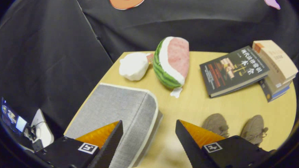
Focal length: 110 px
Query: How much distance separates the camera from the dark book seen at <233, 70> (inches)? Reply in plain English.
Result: Measured from the camera, the dark book seen at <233, 70> is 12.4 inches away.
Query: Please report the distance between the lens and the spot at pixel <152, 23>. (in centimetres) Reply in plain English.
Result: Along the camera's viewing axis, the spot at pixel <152, 23> is 61.8 centimetres out.
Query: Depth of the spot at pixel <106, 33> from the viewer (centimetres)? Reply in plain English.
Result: The spot at pixel <106, 33> sits 82.3 centimetres from the camera.
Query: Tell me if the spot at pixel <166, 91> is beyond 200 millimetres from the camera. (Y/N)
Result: Y.
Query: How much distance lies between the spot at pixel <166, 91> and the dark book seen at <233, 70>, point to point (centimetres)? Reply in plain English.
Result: Measured point to point, the spot at pixel <166, 91> and the dark book seen at <233, 70> are 28.9 centimetres apart.
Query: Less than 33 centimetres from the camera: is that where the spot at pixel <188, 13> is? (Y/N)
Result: N.
